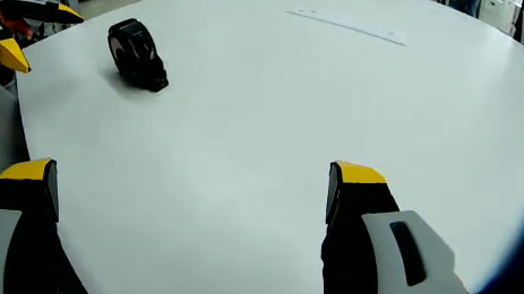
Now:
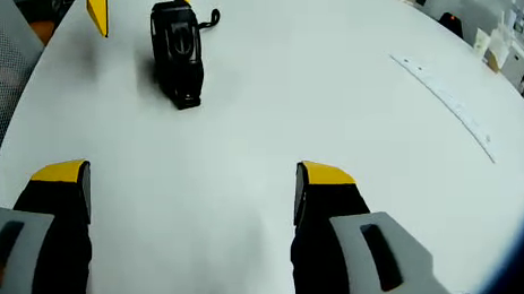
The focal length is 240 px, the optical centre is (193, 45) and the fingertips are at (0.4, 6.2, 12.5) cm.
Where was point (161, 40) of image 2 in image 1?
[127, 48]
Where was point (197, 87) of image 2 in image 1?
[162, 72]
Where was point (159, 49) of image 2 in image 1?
[123, 58]
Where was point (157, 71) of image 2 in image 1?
[129, 73]
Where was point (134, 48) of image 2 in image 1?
[96, 69]
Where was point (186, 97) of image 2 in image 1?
[158, 81]
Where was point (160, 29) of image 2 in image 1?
[124, 41]
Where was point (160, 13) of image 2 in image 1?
[118, 31]
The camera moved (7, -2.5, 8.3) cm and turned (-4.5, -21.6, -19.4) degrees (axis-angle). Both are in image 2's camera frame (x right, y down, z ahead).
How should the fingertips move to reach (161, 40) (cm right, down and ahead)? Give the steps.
Same point in image 1: (127, 48)
Lens distortion: small
With the camera's turn undone = (127, 48) rotated by (4.5, 21.6, 19.4) degrees = (223, 23)
Shift in x = 223 - 161 = 62 px
Pixels from centre = 223 - 193 = 30 px
Depth = (focal length * move right - pixels from centre * move ahead) / shift = (240 * 7 - 30 * 8.3) / 62 = (1680 - 249) / 62 = 1431 / 62 = 23.1 cm
Right of the camera = (x - centre x) * depth / focal length = (161 - 193) * 23.1 / 240 = -3.1 cm
Down from the camera = (y - centre y) * depth / focal length = (40 - 45) * 23.1 / 240 = -0.5 cm
From the fingertips = (right, down, depth) - fingertips = (-3.1, -0.5, 23.1) - (0.4, 6.2, 12.5) = (-3.5, -6.7, 10.6) cm
Between the fingers? no
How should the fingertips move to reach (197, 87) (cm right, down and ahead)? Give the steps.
Same point in image 1: (162, 72)
Lens distortion: small
With the camera's turn undone = (162, 72) rotated by (4.5, 21.6, 19.4) degrees = (248, 57)
Shift in x = 248 - 197 = 51 px
Pixels from centre = 248 - 193 = 55 px
Depth = (focal length * move right - pixels from centre * move ahead) / shift = (240 * 7 - 55 * 8.3) / 51 = (1680 - 456.5) / 51 = 1223.5 / 51 = 24.0 cm
Right of the camera = (x - centre x) * depth / focal length = (197 - 193) * 24.0 / 240 = 0.4 cm
Down from the camera = (y - centre y) * depth / focal length = (87 - 45) * 24.0 / 240 = 4.2 cm
From the fingertips = (right, down, depth) - fingertips = (0.4, 4.2, 24.0) - (0.4, 6.2, 12.5) = (0.0, -2.0, 11.5) cm
Between the fingers? no
